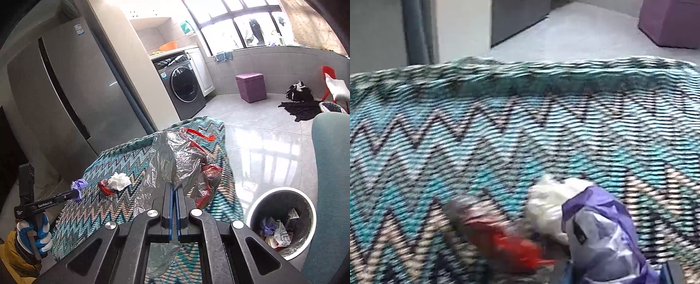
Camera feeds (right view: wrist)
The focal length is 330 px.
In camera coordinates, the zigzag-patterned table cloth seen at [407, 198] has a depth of 0.272 metres.
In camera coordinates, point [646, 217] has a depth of 0.253 metres.
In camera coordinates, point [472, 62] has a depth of 0.448 metres.
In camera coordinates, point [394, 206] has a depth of 0.265 metres.
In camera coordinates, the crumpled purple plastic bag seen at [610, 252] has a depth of 0.106 metres.
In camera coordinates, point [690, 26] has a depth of 1.601 metres.
